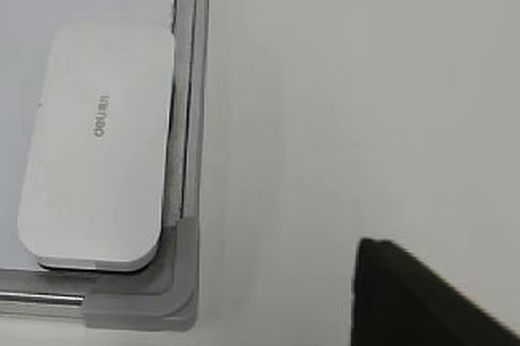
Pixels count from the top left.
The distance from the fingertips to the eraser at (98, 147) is 9.1 inches.
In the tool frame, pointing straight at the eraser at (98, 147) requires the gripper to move down.
